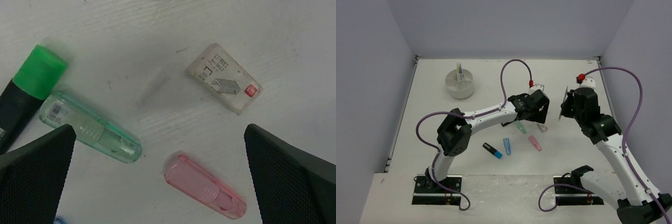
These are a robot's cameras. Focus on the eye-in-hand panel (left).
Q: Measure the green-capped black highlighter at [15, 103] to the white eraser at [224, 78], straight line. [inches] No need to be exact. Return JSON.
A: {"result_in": 6}
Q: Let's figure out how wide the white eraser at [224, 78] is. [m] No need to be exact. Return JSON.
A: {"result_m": 0.03}
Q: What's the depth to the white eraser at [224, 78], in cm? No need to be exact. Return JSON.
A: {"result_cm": 22}
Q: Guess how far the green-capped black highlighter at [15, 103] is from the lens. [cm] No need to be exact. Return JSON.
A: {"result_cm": 20}
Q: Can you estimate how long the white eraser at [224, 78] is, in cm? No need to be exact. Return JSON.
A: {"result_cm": 6}
